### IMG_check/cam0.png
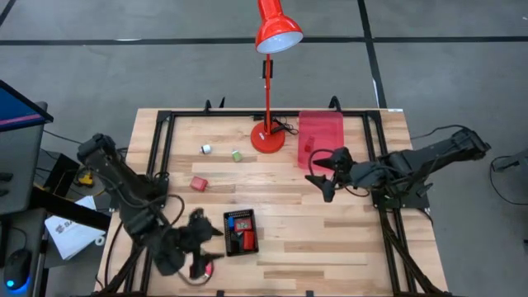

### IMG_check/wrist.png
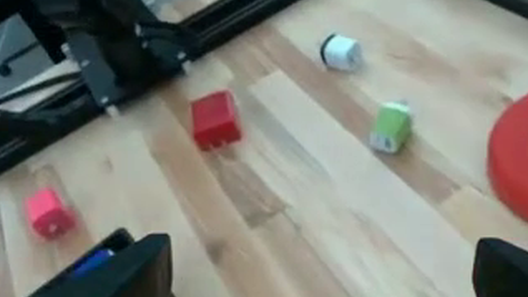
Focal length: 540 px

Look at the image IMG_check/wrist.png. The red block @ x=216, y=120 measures 4.6 centimeters across.
